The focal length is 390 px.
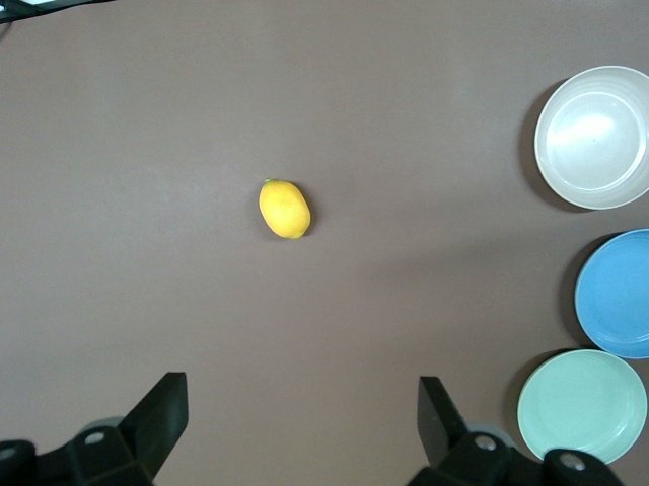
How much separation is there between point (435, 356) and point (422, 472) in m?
0.559

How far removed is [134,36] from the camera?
1.836 ft

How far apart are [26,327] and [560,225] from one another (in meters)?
0.837

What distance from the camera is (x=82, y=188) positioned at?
1.918 feet

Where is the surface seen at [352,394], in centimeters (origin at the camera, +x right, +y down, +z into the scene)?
(3.9, 23.3, 62.1)

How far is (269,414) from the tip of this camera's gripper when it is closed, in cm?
51.1

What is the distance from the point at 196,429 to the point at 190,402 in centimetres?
4.7

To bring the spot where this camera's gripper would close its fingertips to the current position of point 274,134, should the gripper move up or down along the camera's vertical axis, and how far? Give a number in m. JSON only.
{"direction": "up", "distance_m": 0.228}

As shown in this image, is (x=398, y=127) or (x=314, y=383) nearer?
(x=398, y=127)

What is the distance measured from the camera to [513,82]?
565mm

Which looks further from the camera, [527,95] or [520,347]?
[520,347]

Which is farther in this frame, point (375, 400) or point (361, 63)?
point (375, 400)

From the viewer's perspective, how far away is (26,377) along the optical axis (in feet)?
2.030

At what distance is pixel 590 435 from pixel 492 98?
55.1 centimetres

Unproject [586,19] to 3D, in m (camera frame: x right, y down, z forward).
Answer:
(0.369, -0.325, 0.556)

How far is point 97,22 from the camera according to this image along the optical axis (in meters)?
0.557

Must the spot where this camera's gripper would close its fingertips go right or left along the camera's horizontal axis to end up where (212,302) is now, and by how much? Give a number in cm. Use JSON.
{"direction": "left", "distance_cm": 16.7}

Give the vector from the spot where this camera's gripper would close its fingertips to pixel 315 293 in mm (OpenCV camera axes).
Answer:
(-8, 8, 438)

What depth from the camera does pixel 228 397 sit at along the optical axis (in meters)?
0.622

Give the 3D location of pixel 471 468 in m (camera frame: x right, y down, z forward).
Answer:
(0.035, 0.054, 0.095)

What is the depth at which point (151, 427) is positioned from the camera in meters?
0.123

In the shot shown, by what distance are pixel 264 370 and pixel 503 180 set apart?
0.466 metres

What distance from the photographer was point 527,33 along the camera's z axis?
558mm

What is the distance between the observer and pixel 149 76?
1.857 feet

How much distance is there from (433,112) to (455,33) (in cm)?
11.4
